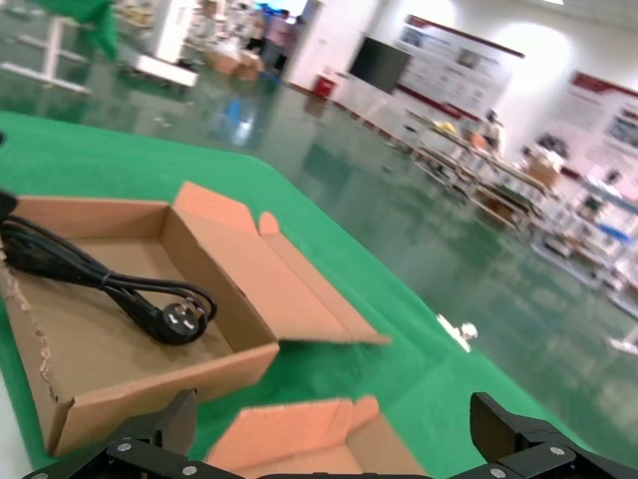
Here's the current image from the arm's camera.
When you look at this picture and think about how far things are from the camera, which would you say is nearer, point [133, 124] or point [572, 30]? Tell me briefly.
=> That would be point [133, 124].
Find the depth of point [364, 377]. Answer in m. No need to be exact. Tell me briefly.
=> About 0.5 metres.
Camera-to-point [479, 20] range? Answer in m. No need to be exact. Tell me briefly.
=> Maybe 5.2 metres.
Depth reading at point [540, 235]? Answer in m. No need to be exact. Tell me briefly.
=> Somewhere near 4.3 metres.
